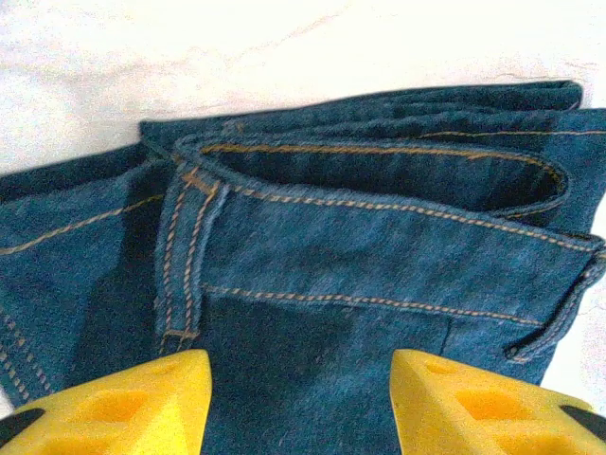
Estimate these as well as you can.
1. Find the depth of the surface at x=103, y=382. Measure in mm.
Close to 72 mm.
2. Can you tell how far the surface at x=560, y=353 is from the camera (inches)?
Somewhere near 10.4 in.
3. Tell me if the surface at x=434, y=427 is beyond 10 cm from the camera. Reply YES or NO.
NO.
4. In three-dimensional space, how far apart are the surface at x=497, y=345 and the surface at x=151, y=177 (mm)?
149 mm
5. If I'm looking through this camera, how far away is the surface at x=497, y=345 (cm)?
Approximately 15.3 cm.
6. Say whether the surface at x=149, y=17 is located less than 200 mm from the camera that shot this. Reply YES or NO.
YES.
